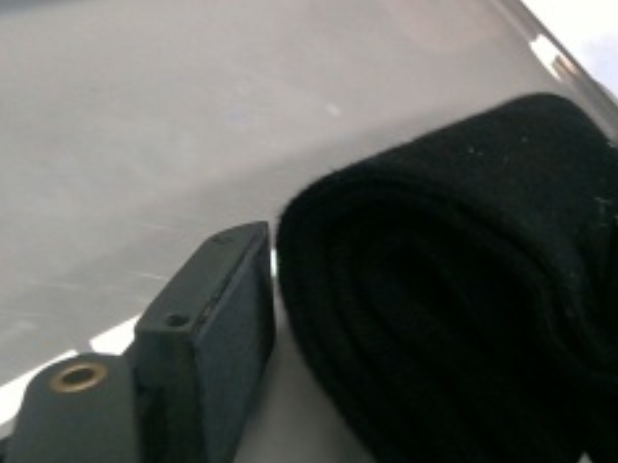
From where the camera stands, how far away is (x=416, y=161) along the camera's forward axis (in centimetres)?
8.0

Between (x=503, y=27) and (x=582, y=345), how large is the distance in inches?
5.52

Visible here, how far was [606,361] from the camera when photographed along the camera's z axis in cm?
7.5

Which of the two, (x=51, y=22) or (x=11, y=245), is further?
(x=51, y=22)

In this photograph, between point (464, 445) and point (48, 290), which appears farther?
point (48, 290)

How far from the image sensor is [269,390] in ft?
0.35

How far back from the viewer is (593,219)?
0.285 feet

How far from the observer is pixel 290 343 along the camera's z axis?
3.85 inches

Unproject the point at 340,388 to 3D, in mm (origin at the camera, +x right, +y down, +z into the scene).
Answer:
(5, 25, 90)

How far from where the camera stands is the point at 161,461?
0.07 m

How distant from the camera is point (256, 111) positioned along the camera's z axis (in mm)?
138

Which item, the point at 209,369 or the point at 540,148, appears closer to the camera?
the point at 209,369

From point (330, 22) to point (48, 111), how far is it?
3.09 inches

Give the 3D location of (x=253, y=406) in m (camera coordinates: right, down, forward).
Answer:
(-0.009, 0.031, 0.104)

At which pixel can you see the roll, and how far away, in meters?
(466, 309), 0.078 meters

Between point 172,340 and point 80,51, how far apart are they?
9.3 cm

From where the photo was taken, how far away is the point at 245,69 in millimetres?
144

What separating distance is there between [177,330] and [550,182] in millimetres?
60
